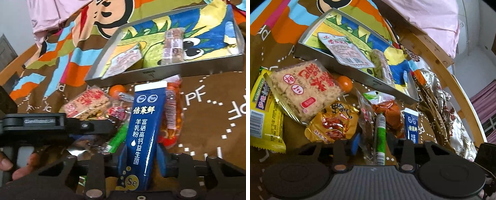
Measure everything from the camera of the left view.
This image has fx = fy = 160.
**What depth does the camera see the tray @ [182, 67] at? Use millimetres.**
roughly 244mm

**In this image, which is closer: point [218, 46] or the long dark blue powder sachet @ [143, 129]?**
the long dark blue powder sachet @ [143, 129]

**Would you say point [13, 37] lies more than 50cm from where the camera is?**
yes

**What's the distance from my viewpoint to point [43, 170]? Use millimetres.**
roughly 74mm

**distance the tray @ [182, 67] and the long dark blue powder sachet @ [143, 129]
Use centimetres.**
roughly 14.8cm

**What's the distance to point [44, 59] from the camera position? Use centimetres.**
roughly 70.4cm

